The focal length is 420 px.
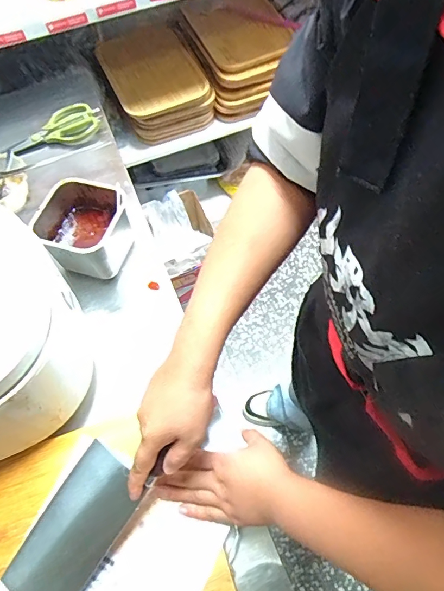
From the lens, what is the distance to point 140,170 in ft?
4.579

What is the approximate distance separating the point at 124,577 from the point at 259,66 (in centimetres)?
116.7

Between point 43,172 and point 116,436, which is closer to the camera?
point 116,436

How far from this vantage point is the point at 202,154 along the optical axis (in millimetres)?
1492

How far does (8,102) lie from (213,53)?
62.9 centimetres

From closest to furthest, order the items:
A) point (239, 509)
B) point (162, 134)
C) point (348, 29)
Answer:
point (348, 29) < point (239, 509) < point (162, 134)

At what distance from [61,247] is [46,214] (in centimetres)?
8.3

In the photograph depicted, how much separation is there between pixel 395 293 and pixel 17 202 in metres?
0.677

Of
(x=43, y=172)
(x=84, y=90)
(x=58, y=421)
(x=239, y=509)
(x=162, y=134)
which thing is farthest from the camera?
(x=162, y=134)

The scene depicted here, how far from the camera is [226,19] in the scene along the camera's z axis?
125.8cm

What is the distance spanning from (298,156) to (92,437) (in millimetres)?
407

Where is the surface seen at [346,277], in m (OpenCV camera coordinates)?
(0.079, -0.012, 0.271)

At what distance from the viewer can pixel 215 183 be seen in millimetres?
1582

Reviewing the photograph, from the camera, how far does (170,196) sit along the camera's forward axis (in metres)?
1.349

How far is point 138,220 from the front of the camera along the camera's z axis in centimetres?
129.9

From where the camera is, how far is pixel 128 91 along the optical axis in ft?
3.670

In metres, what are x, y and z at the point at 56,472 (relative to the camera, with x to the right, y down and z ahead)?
(-0.198, 0.211, 0.503)

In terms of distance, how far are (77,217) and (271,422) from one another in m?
0.870

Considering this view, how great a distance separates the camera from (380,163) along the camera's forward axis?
0.222 meters

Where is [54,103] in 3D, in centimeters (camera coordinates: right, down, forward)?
(-38.6, -44.1, 97.0)

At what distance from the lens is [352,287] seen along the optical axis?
0.868 feet

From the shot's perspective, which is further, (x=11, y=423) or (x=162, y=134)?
(x=162, y=134)
